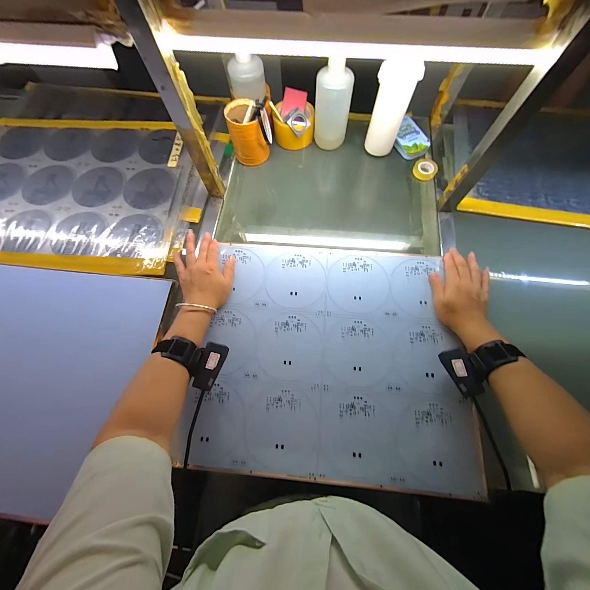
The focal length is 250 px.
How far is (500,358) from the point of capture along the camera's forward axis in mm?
357

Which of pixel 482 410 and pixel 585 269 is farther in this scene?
pixel 585 269

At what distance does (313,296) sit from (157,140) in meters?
0.55

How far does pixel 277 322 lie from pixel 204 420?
0.663 feet

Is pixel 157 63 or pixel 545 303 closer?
pixel 157 63

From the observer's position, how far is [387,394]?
42.2cm

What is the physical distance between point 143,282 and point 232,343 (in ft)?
1.50

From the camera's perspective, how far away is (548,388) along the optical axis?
30.8 cm

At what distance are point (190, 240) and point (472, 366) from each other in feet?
1.73

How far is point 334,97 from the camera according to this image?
0.48m

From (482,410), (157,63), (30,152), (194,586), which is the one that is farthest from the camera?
(30,152)

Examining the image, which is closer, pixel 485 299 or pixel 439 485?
pixel 439 485

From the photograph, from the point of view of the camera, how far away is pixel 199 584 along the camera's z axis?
20.5 centimetres

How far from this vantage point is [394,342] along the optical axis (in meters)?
0.45

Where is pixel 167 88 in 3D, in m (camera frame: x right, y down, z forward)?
(-0.179, -0.289, 0.350)

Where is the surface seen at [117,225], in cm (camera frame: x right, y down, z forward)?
(-37.9, -14.8, 53.3)

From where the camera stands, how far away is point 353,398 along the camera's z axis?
1.379 feet

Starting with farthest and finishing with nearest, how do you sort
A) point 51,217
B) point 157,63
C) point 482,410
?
point 51,217
point 482,410
point 157,63

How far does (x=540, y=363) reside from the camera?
47.6 centimetres

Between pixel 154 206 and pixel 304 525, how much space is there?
24.09 inches

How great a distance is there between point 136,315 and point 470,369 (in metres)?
0.83

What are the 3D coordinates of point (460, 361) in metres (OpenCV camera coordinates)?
(0.252, 0.101, 0.380)

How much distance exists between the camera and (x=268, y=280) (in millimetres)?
493
